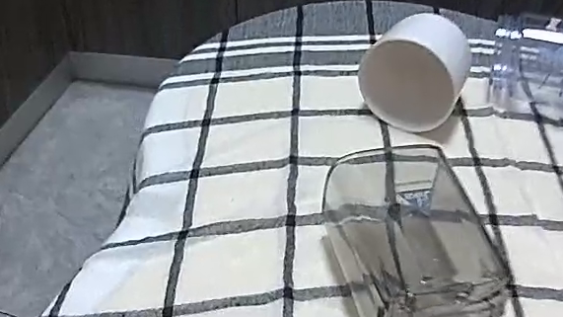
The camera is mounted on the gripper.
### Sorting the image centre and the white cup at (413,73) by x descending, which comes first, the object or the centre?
The object

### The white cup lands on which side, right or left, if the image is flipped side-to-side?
Left

